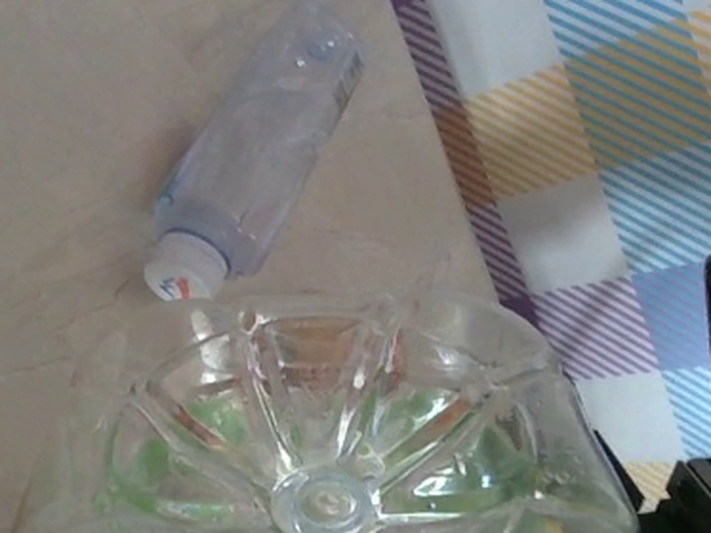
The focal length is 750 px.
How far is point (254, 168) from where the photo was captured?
0.34 metres

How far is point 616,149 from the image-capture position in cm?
57.8

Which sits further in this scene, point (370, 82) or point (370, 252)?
point (370, 82)

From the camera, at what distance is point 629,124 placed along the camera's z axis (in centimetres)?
56.6

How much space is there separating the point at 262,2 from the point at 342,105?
8.8cm

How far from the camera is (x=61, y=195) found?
12.19 inches

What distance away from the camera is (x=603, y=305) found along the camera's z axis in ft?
2.06

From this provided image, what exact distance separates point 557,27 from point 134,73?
1.124ft

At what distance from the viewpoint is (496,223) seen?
0.65 metres

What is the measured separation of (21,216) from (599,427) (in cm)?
54.2

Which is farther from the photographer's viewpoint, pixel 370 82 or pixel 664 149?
pixel 664 149

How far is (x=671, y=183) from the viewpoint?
1.857 ft

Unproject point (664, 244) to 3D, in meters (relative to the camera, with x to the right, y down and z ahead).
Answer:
(0.236, -0.016, 0.584)

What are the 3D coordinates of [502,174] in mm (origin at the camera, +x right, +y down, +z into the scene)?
(121, -75, 631)

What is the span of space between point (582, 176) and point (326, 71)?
284 millimetres

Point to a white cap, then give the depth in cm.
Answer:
(185, 267), 30.7 cm

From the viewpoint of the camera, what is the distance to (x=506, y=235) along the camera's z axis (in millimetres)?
650

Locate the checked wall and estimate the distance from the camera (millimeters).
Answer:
(673,71), 539 millimeters

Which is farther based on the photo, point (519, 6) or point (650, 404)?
point (650, 404)
